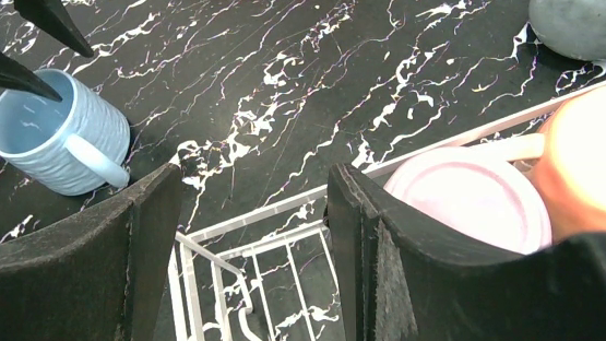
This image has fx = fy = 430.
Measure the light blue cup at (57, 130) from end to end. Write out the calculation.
Actual size: about 14.2 cm
Edge pixels: (2, 94), (128, 177)
Size in pixels = sqrt((128 - 2)^2 + (177 - 94)^2) = 151 px
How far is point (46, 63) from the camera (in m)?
0.532
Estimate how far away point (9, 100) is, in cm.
39.5
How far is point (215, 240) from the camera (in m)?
0.373
